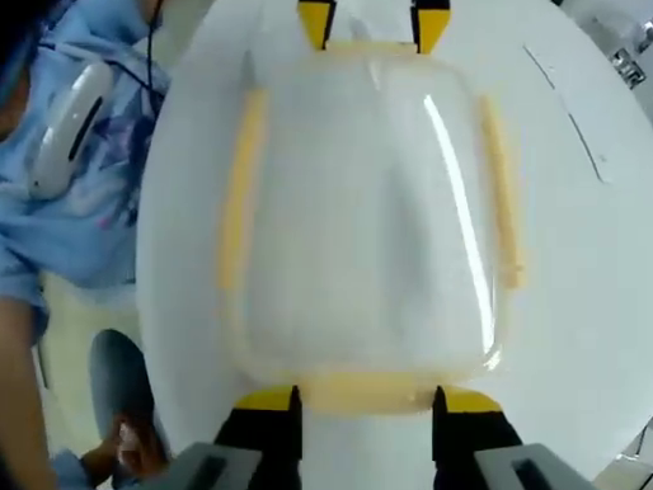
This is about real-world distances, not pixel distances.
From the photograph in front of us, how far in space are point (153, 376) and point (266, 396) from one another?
7.33 inches

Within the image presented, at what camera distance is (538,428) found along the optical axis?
15.7 centimetres

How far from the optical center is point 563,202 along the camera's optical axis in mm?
212

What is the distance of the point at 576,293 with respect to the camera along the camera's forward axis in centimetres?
18.9

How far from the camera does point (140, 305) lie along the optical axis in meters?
0.21

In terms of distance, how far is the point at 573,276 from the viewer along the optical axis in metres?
0.19

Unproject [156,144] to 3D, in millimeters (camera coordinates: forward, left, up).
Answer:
(245, 198, 118)

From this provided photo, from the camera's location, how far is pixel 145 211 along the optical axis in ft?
0.75

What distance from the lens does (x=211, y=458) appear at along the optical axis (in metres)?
0.05

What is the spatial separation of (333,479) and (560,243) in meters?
0.33

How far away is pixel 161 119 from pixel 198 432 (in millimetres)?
333

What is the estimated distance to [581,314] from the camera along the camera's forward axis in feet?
0.60

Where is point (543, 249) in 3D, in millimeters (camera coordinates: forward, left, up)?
(201, -212, 1)

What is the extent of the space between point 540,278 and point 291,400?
9.60 inches

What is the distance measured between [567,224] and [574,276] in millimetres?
60

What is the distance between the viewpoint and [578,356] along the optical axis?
172mm

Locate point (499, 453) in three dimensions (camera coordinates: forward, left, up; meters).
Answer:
(0.045, -0.046, -0.058)

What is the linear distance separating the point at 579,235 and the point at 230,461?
0.36m
